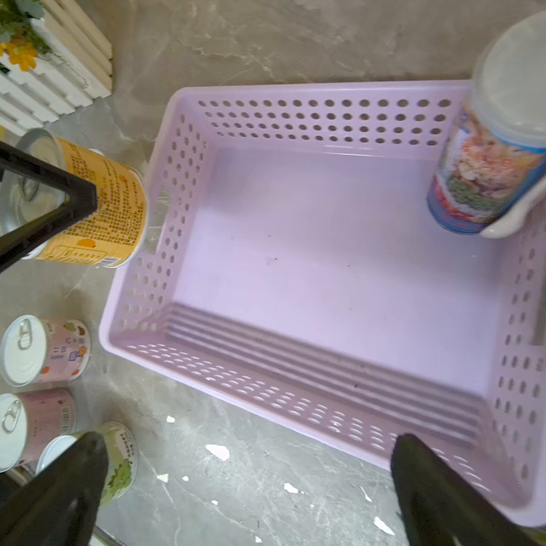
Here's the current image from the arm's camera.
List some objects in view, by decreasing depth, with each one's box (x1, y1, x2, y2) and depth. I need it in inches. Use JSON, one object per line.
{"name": "colorful artificial flower", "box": [4, 40, 37, 71], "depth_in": 15.1}
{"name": "green can", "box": [37, 422, 138, 506], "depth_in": 12.9}

